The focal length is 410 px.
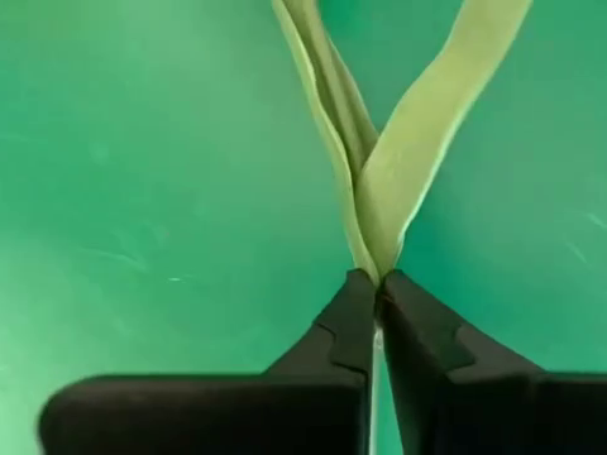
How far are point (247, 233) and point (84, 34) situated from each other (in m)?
0.10

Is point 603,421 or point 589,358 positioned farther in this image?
point 589,358

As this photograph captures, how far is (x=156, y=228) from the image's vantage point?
0.524ft

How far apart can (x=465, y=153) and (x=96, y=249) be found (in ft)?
0.47

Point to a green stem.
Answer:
(414, 139)

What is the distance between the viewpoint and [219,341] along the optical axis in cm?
15.4

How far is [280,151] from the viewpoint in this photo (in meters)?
0.15

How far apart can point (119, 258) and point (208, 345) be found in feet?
0.16

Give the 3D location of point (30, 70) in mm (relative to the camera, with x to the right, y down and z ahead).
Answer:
(-112, -65, 174)

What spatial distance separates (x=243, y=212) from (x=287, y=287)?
1.24 inches

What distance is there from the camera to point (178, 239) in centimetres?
15.7

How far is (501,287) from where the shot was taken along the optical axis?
0.419ft

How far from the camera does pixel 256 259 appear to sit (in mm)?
150

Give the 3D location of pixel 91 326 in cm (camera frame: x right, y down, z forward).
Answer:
(-8.4, 4.0, 16.8)

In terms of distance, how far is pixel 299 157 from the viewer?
14.5cm

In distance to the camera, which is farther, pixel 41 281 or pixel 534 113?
pixel 41 281

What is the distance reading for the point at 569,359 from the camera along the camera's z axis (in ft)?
0.40

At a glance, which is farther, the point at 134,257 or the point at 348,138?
the point at 134,257
